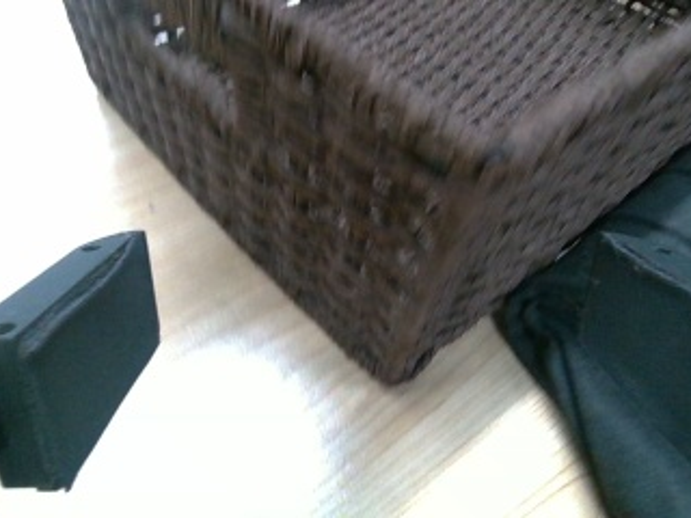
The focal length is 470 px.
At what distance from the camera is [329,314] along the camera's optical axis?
18.3 centimetres

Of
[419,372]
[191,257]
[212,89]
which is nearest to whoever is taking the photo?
[212,89]

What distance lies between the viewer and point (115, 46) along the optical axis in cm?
21.2

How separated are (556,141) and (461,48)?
0.25 m

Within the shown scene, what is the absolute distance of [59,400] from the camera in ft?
0.21

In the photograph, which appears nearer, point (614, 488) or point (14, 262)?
point (614, 488)

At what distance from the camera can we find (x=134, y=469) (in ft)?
0.53

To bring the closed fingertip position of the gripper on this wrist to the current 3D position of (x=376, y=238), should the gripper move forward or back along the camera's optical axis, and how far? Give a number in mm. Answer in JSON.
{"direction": "forward", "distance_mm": 22}

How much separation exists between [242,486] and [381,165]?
4.75 inches

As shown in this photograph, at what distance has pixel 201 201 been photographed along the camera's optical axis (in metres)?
0.22

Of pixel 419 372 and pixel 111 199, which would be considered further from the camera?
pixel 111 199

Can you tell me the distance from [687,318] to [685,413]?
1.4cm

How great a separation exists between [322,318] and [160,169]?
0.12 meters

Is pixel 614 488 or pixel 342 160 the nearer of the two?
pixel 342 160

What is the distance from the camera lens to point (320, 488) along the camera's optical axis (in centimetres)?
16.3

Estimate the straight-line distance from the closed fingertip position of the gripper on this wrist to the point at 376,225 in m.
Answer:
0.02

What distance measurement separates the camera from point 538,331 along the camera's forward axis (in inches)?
7.41

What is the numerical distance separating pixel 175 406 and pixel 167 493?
0.097 feet

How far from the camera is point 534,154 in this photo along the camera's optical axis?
0.10 metres

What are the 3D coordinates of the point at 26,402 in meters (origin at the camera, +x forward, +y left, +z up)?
(0.060, 0.041, -0.019)

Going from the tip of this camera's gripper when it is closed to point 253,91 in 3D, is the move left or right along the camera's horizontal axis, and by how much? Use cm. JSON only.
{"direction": "left", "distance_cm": 3.0}

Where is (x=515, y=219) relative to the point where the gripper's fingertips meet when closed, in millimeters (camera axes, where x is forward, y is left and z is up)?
(17, -42, 6)

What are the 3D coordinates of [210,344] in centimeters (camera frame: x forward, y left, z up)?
(19.0, 5.5, -3.5)

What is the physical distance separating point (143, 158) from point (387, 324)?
0.17m

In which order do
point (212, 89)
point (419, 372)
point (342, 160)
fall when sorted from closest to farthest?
1. point (342, 160)
2. point (212, 89)
3. point (419, 372)

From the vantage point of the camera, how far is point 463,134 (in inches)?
3.58

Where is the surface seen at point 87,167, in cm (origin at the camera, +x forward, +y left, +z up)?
(24.0, 13.4, 4.8)
